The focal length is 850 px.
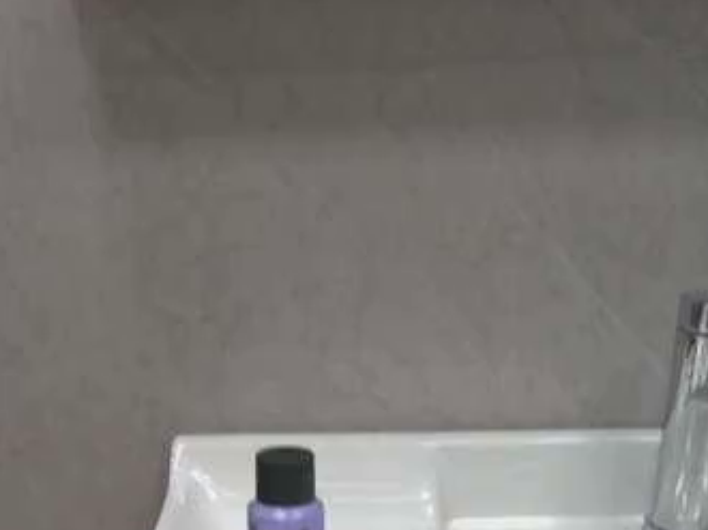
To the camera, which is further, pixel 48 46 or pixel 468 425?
pixel 468 425

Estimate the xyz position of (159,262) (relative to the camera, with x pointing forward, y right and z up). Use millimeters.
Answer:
(674, -157, 1)

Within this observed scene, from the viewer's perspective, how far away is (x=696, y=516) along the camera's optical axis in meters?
0.647

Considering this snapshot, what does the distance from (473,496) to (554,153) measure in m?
0.281

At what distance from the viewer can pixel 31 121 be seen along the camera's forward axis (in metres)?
0.656

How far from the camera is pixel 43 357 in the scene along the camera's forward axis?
0.673 metres

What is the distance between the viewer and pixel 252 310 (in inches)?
26.95

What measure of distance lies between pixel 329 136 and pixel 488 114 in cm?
12.4

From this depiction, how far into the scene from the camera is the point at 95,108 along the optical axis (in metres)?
0.659

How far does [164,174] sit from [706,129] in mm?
427

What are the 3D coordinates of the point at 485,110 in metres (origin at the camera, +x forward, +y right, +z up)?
(0.687, 0.101, 0.118)

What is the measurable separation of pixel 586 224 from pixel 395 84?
0.189m

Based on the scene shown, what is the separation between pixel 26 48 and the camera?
65.1cm

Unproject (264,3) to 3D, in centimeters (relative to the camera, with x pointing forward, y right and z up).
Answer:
(66.4, -6.9, 19.7)

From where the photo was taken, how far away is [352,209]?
0.684 m

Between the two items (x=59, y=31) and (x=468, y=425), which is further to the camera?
(x=468, y=425)

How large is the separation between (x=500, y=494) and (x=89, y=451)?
345mm

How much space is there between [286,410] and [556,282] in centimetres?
24.4

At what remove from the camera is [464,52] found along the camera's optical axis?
0.681 meters

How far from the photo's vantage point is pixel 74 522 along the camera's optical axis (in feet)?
2.259
